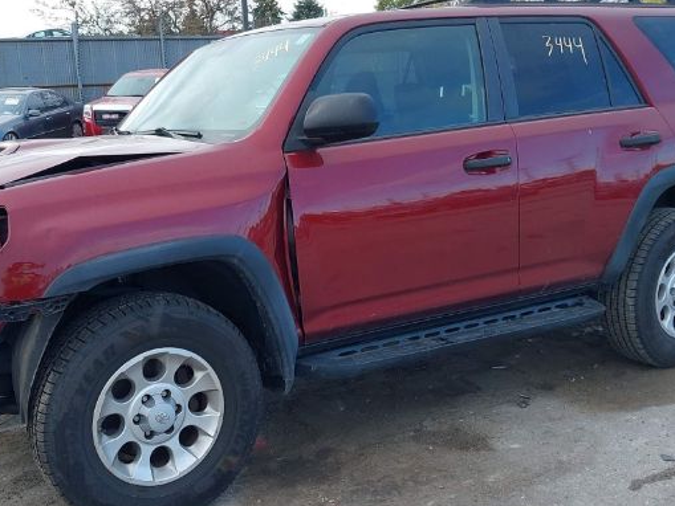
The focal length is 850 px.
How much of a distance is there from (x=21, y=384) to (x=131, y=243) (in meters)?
0.68

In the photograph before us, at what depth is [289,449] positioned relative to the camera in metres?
4.01

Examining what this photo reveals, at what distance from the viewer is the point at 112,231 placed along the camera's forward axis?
306 cm

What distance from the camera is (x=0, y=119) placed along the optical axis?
15.6 meters

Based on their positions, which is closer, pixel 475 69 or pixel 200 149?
pixel 200 149

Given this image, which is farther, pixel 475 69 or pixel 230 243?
pixel 475 69

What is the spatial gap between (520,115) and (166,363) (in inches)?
83.8

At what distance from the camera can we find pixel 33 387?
310 centimetres

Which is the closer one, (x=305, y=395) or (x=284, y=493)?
(x=284, y=493)

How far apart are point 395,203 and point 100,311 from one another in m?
1.35

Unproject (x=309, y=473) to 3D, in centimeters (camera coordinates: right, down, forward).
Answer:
(-12, 97, 377)

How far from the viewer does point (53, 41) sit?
23.0 metres

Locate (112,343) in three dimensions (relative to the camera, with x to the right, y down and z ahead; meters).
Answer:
(-0.83, 0.33, 3.09)

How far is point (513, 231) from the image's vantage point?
4.13 m

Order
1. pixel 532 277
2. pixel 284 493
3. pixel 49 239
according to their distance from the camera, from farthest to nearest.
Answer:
pixel 532 277
pixel 284 493
pixel 49 239

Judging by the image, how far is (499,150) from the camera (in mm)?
4046

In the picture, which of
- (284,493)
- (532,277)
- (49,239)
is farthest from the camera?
(532,277)

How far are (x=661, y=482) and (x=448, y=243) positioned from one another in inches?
52.4

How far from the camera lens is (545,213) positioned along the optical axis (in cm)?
423

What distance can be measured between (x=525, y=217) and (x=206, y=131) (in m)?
1.58

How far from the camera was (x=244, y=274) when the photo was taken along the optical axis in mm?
3363

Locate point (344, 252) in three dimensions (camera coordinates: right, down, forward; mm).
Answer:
(26, -3, 3620)

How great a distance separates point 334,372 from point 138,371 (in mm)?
853
